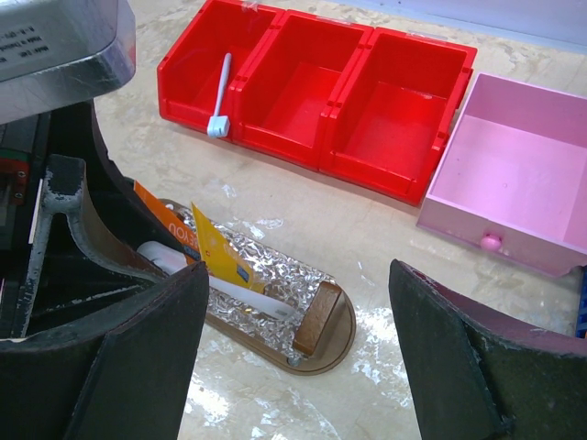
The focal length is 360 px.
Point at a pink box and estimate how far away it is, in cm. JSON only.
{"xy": [506, 194], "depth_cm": 40.4}
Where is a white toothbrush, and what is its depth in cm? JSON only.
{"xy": [170, 260], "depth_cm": 20.5}
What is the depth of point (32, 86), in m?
0.082
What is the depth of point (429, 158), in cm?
36.5
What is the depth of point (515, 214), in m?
0.395
